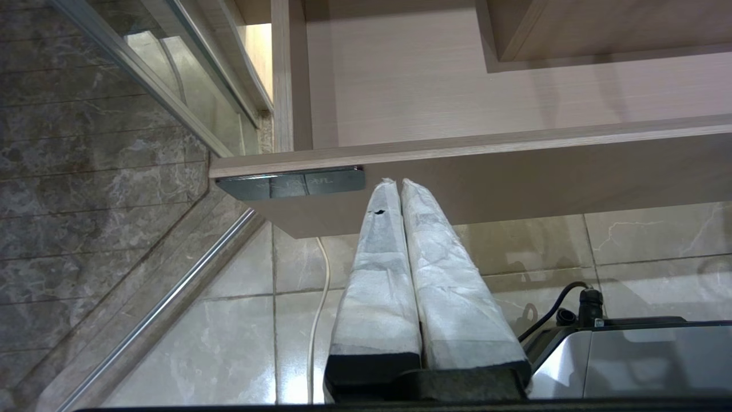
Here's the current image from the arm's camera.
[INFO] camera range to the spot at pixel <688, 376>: 39.9 centimeters.
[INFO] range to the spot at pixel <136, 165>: 69.9 centimeters.
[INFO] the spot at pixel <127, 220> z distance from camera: 67.1 centimeters.
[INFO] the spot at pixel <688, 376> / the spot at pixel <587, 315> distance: 10.8 centimeters.
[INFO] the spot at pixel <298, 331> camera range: 64.3 centimeters.
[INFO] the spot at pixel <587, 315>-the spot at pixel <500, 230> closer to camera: The spot at pixel <587, 315>.
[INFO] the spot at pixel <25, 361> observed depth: 62.6 centimeters.
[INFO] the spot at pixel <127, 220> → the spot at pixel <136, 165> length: 10.6 centimeters.
